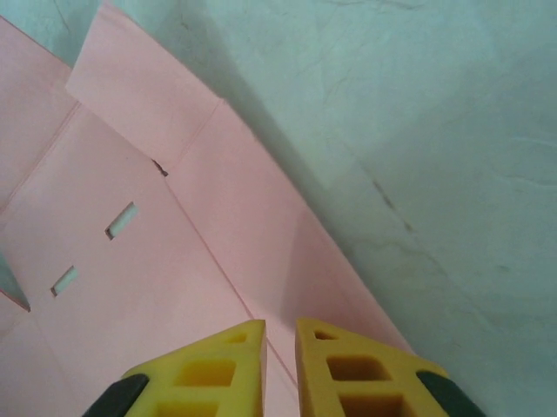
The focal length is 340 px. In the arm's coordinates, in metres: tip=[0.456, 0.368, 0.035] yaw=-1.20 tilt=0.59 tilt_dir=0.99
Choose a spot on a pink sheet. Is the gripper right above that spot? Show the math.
Pink sheet: at (223, 247)
Where the gripper would land: (293, 326)
Offset right in the picture ~ -0.023 m
Offset up in the picture ~ 0.023 m
Picture right, in the arm's axes = (cos(yaw), sin(yaw)) = (cos(-1.20), sin(-1.20)) = (0.362, -0.932)
Picture up, in the arm's axes = (-sin(yaw), cos(yaw)) = (0.932, 0.362)
Move = offset right * picture right + offset up * picture up = -0.023 * (0.362, -0.932) + 0.023 * (0.932, 0.362) = (0.013, 0.030) m
New position = tip + move = (0.456, 0.368) + (0.013, 0.030) = (0.469, 0.398) m
Distance to move = sqrt(0.013**2 + 0.030**2) = 0.033 m
Lined up (within 0.02 m)? 0.033 >= 0.02, so no
